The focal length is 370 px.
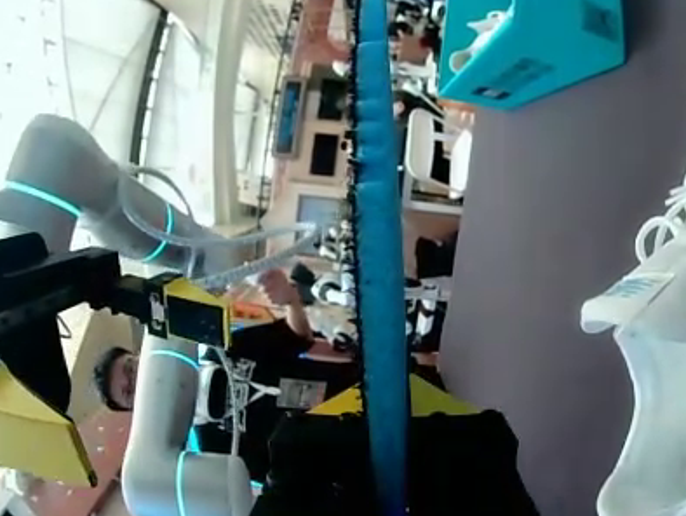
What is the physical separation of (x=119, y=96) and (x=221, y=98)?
2255mm

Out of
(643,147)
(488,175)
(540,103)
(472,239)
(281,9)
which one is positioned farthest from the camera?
(281,9)

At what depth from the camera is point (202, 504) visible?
14.51 inches

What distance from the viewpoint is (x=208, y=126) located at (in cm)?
701.6

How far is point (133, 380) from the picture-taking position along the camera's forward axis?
819 mm

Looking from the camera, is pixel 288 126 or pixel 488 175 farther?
pixel 288 126

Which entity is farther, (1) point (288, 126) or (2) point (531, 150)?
(1) point (288, 126)

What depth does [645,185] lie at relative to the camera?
24.8cm

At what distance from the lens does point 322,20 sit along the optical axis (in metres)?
5.770

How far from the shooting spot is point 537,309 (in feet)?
1.489

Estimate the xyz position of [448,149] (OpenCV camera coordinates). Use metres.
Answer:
(0.691, -0.727, 2.294)

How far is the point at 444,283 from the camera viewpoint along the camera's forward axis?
2.276 metres

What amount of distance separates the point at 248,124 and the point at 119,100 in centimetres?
293.4

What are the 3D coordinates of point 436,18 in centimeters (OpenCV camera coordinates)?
(119.2, -333.4, 419.1)

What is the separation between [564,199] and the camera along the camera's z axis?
401 millimetres

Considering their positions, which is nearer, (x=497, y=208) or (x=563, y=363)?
(x=563, y=363)

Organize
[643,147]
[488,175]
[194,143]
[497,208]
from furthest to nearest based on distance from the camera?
1. [194,143]
2. [488,175]
3. [497,208]
4. [643,147]

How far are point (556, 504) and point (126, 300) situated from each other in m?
0.469

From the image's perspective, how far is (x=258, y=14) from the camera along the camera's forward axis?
597.4 cm

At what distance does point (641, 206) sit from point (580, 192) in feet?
0.378

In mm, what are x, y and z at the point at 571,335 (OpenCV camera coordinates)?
(262, 94, 360)

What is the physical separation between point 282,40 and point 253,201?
343.7 centimetres

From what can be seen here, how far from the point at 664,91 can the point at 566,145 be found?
18.9cm
